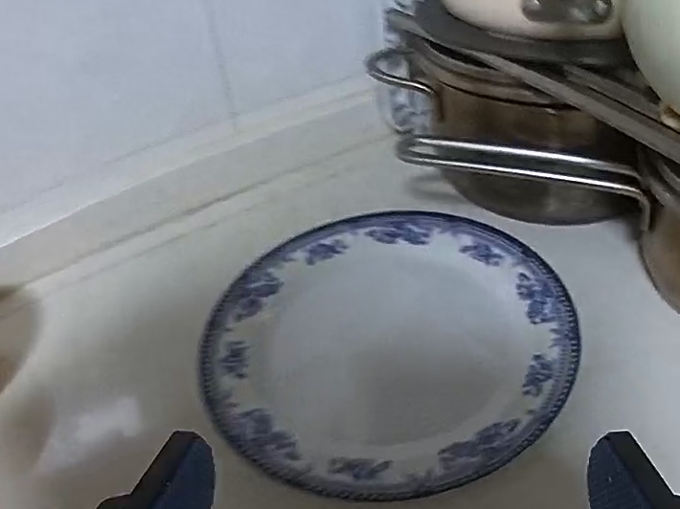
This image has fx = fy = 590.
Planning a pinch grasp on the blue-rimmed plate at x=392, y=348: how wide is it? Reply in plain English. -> Looks like 21.8 centimetres.
